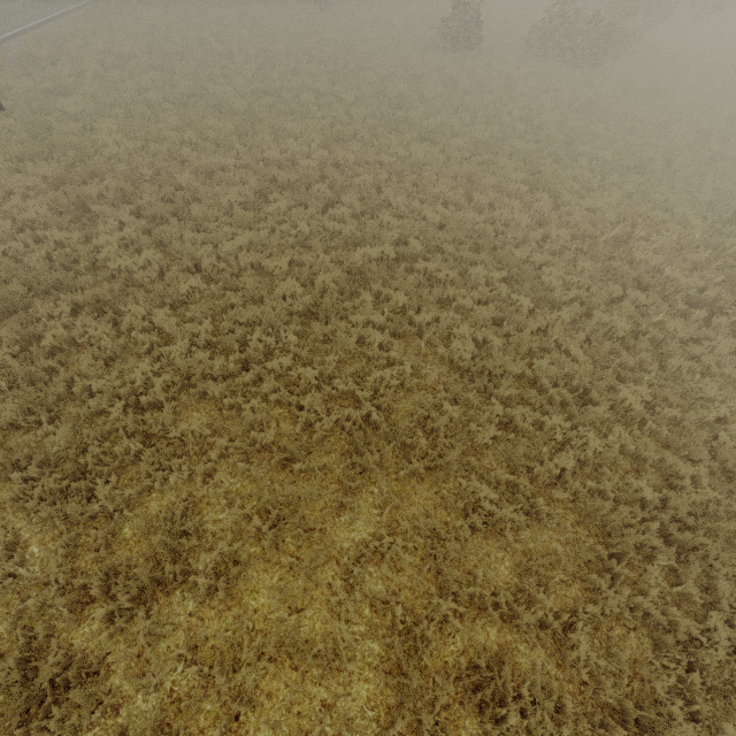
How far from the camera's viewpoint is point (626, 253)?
10.5 meters

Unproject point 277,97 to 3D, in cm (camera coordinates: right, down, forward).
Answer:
(-408, -1223, 1662)

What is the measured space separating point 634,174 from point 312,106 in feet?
44.6

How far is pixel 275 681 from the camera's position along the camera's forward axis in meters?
4.80

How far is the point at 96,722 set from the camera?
14.5 ft

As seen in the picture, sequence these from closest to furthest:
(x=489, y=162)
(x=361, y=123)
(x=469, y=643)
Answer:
(x=469, y=643)
(x=489, y=162)
(x=361, y=123)

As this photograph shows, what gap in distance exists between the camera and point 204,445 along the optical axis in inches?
255

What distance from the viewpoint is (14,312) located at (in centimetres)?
815

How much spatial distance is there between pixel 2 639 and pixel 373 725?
4.90 meters

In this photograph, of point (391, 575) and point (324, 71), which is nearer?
point (391, 575)

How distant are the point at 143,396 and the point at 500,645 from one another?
7.13 metres

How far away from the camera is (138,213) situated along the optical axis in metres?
10.8

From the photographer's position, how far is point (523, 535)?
6.18 m

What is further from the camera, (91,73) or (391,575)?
(91,73)

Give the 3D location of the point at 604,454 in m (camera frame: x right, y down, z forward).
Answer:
(4.46, 1.64, 6.95)

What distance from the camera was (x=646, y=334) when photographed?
30.3ft

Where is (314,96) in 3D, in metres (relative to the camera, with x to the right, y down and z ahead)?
(-2.44, -12.41, 16.80)

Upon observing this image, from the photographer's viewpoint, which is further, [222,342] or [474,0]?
[474,0]

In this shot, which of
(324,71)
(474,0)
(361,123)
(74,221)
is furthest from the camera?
(474,0)

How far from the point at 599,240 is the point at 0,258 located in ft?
53.0

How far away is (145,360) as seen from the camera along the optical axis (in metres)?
6.94
